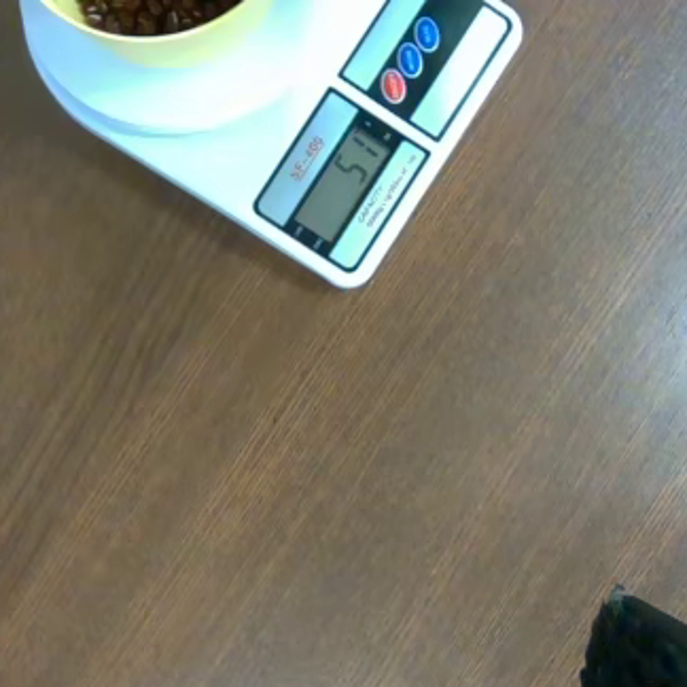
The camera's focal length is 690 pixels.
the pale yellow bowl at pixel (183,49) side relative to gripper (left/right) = left
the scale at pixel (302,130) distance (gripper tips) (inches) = 10
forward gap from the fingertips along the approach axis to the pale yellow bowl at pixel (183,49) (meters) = 0.24
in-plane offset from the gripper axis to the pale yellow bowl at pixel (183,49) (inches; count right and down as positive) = [-2, -3]
